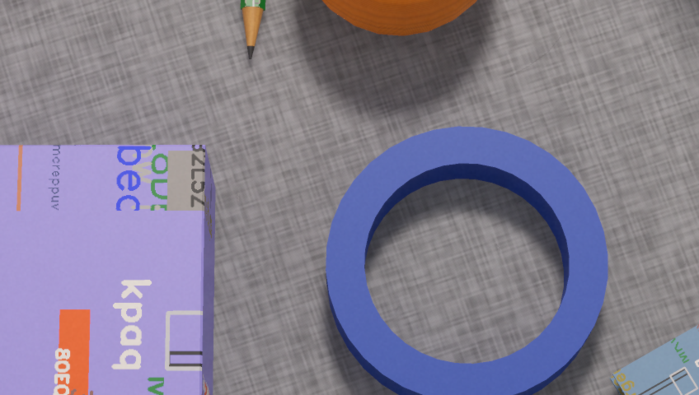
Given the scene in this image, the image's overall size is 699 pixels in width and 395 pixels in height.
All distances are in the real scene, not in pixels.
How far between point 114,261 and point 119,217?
1.6cm

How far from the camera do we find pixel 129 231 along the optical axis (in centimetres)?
84.2

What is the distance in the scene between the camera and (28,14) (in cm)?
93.0

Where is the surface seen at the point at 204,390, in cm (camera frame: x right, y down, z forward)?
(-5.1, 6.8, 84.1)

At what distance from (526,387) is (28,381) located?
181 mm

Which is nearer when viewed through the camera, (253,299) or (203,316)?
(203,316)

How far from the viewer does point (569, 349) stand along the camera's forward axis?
34.42 inches

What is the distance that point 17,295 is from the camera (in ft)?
2.743

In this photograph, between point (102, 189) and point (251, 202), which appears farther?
point (251, 202)

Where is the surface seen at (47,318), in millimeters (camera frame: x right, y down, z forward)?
(-106, 43, 834)

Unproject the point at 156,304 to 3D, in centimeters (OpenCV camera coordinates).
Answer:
(-6.8, 3.7, 83.5)

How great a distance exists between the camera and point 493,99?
92.2cm

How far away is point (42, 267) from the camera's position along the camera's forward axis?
839 millimetres

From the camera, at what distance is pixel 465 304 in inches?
35.54

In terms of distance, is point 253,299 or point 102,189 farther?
point 253,299

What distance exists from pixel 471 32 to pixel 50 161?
181 mm

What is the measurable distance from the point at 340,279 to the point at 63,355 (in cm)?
11.1

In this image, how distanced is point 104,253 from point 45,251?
0.068ft

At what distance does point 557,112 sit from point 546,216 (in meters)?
0.044

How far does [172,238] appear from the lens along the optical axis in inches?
33.11

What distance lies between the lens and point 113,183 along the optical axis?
0.846 m
